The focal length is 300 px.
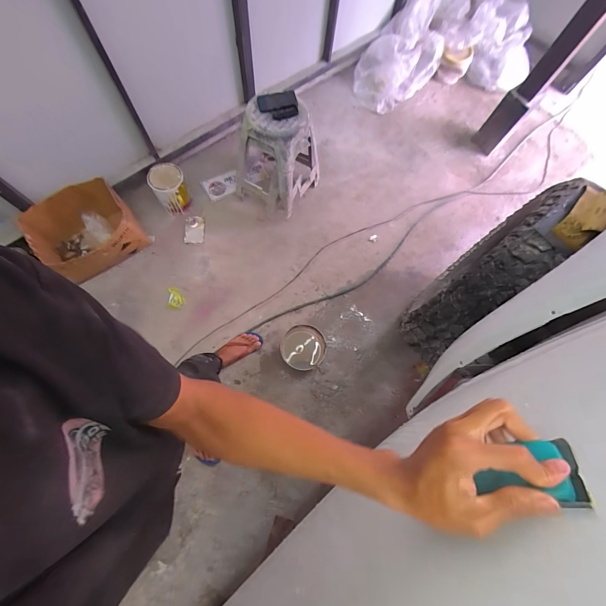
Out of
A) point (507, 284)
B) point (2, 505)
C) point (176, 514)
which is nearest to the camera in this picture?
point (2, 505)

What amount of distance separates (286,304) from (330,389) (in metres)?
0.483

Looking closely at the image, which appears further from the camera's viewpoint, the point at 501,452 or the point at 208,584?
the point at 208,584

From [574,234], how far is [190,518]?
1.685m

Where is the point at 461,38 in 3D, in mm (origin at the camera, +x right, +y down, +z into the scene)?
(1015, -1692, 1907)

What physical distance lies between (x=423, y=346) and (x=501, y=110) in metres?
1.586

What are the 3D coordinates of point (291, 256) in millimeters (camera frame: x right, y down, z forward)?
(-67, -268, 1705)

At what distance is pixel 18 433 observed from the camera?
0.595 ft

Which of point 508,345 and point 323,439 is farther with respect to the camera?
point 508,345

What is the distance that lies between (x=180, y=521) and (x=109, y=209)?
1.515 metres

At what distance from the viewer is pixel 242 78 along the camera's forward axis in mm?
1648

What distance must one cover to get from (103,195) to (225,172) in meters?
0.671

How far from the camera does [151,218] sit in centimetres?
169.2

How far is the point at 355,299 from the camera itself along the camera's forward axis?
164.1 centimetres

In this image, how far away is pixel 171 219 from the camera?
5.623ft

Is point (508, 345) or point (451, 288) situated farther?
point (451, 288)

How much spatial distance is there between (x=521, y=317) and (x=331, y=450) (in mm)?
474

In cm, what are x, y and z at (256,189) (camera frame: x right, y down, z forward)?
(-24.9, -61.2, 161.2)

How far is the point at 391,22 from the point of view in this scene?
193.7 centimetres

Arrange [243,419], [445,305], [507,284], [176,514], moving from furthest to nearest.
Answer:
[176,514]
[445,305]
[507,284]
[243,419]

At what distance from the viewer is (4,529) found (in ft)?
0.553

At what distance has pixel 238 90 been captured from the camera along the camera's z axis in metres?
1.793

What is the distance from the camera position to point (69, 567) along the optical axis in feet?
0.737
